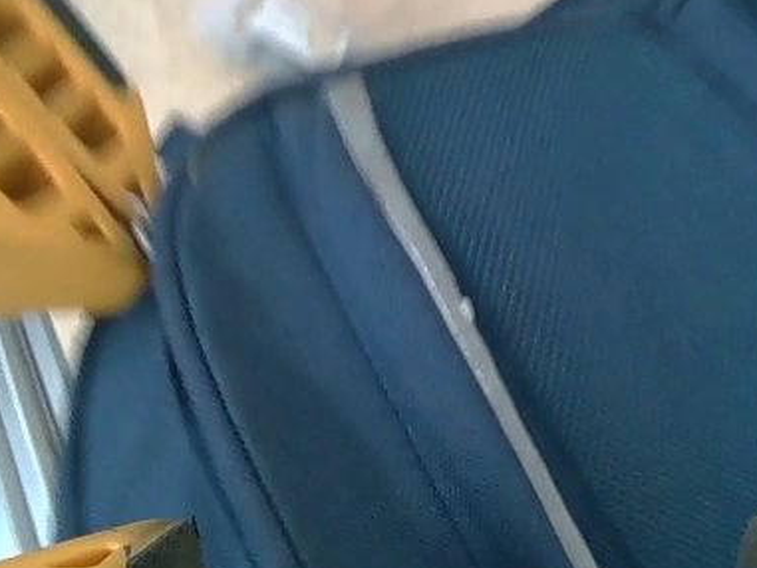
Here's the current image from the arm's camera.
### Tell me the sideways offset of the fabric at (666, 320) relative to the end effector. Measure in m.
right: 0.045

